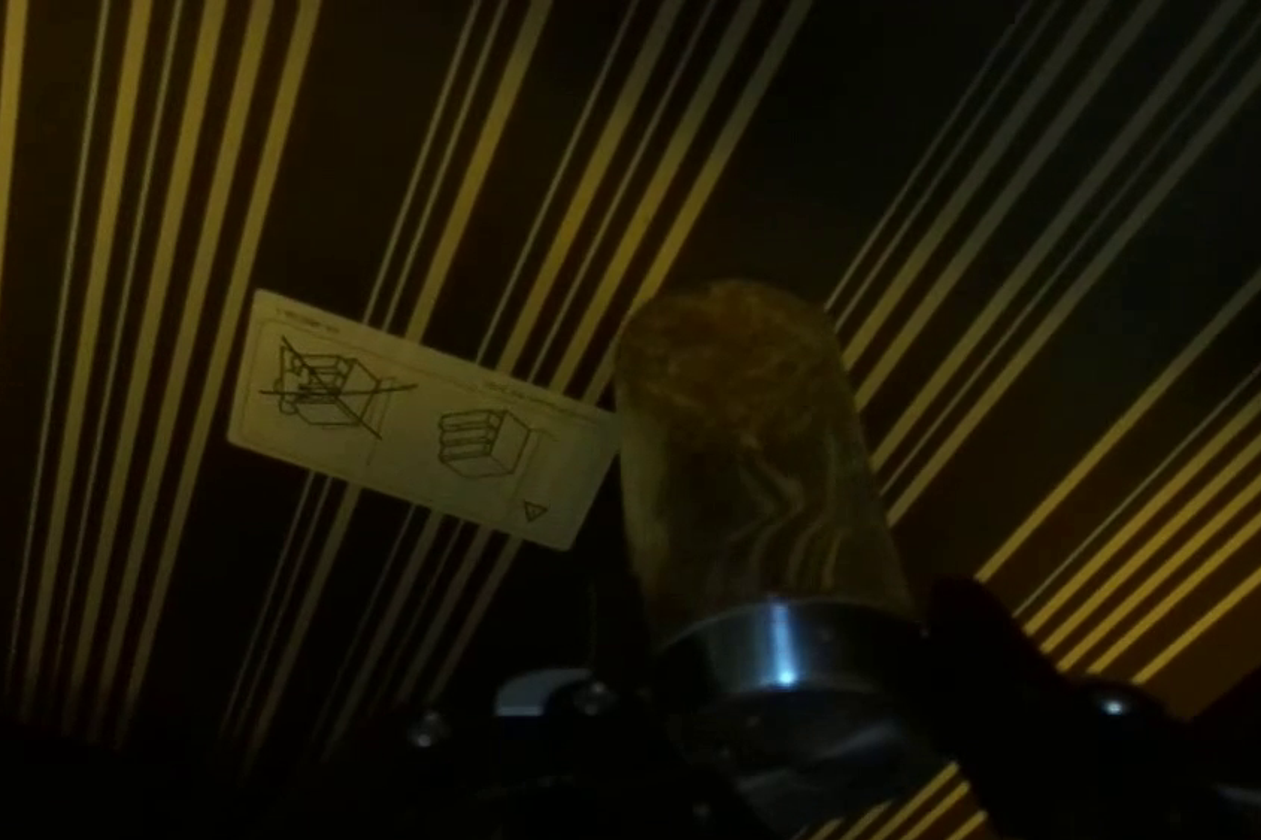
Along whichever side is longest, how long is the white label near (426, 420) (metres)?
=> I'd put the white label near (426, 420) at 0.100 metres.
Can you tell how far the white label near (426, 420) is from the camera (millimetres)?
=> Maybe 292 millimetres.
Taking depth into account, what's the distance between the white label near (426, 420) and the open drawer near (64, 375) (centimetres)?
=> I get 9.6 centimetres.
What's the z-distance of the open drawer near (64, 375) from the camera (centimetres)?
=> Maybe 29.0 centimetres.
